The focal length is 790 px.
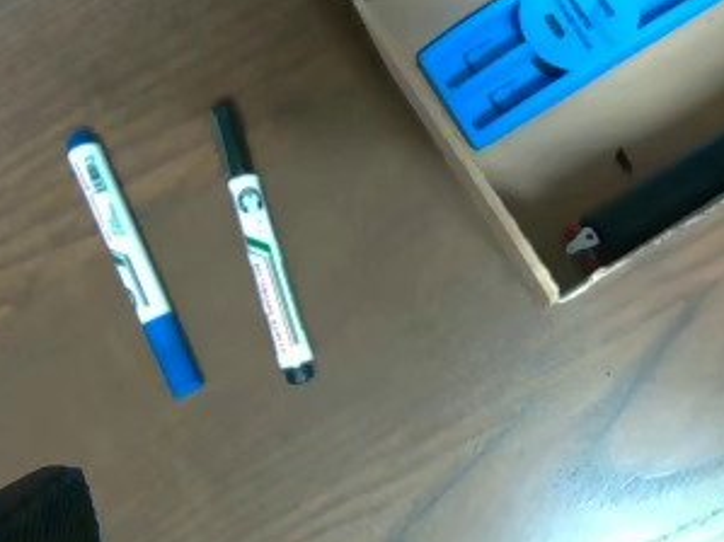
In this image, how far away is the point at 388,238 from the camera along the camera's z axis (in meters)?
0.378

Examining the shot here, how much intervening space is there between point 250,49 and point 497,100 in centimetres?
13.0

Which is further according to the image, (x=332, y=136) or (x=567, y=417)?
(x=332, y=136)

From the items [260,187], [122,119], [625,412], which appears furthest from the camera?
[122,119]

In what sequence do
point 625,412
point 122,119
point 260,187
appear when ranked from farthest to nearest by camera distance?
point 122,119, point 260,187, point 625,412

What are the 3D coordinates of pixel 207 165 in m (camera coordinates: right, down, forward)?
(-0.075, -0.053, 0.398)

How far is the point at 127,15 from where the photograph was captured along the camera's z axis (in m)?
0.412

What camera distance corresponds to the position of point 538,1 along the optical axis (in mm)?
343

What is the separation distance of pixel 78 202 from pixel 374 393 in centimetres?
17.7

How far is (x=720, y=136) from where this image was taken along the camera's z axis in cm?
31.2

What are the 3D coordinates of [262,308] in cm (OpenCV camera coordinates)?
(-4.6, 1.8, 38.7)

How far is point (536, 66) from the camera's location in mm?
349

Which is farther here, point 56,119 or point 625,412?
point 56,119

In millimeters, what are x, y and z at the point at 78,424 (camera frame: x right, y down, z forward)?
(-135, 74, 400)

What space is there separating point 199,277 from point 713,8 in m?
0.279

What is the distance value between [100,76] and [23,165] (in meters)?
0.060

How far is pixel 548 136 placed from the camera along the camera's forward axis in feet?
1.195

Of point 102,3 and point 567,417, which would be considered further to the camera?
point 102,3

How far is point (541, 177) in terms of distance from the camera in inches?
14.35

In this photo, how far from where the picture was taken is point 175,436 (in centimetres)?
39.1

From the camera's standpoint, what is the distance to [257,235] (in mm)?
374

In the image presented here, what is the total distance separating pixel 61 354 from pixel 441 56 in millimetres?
235

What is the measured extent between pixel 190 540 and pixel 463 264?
0.599 ft
